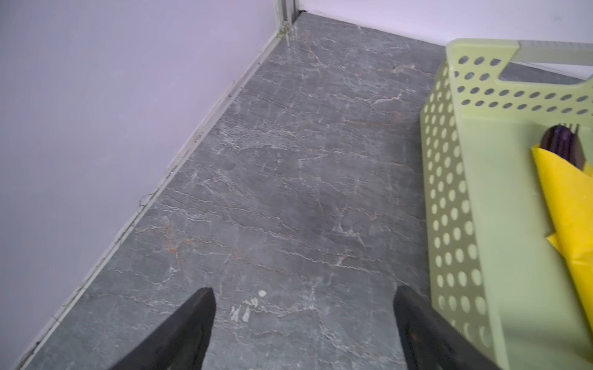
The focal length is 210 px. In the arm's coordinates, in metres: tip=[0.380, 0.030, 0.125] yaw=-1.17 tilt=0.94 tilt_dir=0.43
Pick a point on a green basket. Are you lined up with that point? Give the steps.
Green basket: pixel (449, 179)
Spot straight below the gripper: (303, 300)
Gap right in the image ≈ 0.124 m
Gap up in the image ≈ 0.082 m
Image right, in the arm's axes = (cos(yaw), sin(yaw)) = (cos(-1.17), sin(-1.17)) = (0.390, -0.921)
Image up, in the arm's axes = (-sin(yaw), cos(yaw)) = (0.921, 0.390)
Move = gap right × image right + gap up × image up = 0.124 × (0.390, -0.921) + 0.082 × (0.921, 0.390) = (0.124, -0.082) m
Goal = tip + move = (0.380, 0.030) + (0.124, -0.082) = (0.504, -0.052) m
Length of the move = √(0.124² + (-0.082)²) = 0.149 m
Lined up (within 0.02 m)? 0.149 ≥ 0.02, so no
